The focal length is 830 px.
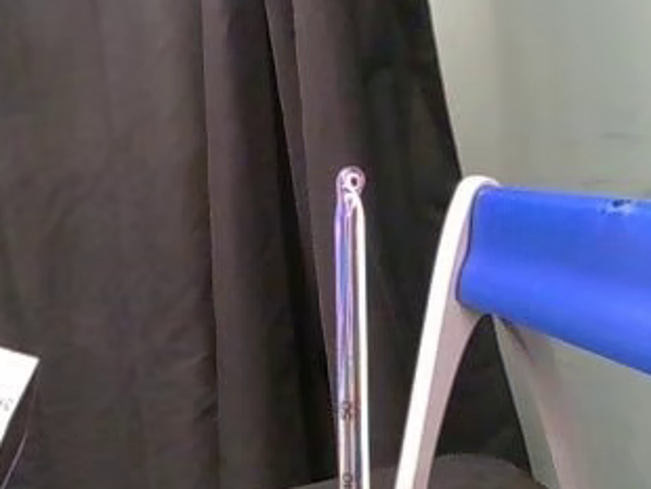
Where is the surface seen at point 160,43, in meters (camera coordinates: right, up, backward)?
(-0.220, 0.269, -1.098)

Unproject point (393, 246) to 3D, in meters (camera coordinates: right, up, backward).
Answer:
(0.080, -0.003, -0.981)

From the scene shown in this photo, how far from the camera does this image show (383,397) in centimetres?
94.4

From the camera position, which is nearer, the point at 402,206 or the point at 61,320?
the point at 402,206

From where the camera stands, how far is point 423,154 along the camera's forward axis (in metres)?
1.013

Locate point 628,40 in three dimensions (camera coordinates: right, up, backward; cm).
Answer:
(33.4, 22.5, -91.8)

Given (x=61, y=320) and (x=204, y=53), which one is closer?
(x=204, y=53)

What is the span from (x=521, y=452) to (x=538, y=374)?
2.223ft

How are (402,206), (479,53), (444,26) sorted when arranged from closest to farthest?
(402,206) → (479,53) → (444,26)

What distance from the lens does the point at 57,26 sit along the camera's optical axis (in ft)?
3.719

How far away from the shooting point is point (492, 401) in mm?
1144

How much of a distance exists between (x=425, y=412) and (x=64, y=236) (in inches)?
31.86

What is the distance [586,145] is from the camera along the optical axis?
1.021 meters

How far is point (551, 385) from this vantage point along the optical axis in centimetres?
52.8

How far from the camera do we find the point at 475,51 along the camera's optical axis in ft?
4.105

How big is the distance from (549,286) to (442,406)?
0.127 meters

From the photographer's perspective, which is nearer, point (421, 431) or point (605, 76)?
point (421, 431)

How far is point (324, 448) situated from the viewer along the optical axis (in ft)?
3.494

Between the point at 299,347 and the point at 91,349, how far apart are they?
33.8 centimetres

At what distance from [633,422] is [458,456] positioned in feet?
1.200

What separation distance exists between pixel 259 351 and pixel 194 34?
0.420m

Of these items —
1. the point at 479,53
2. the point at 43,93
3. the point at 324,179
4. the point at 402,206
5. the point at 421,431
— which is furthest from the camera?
the point at 479,53

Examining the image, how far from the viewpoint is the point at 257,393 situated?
3.379 feet
